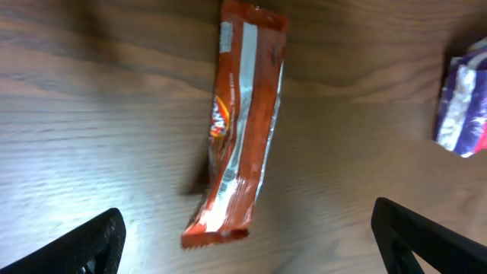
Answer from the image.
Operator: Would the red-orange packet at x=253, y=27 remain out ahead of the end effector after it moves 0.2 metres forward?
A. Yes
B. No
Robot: B
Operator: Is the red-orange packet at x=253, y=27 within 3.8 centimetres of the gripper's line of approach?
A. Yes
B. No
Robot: B
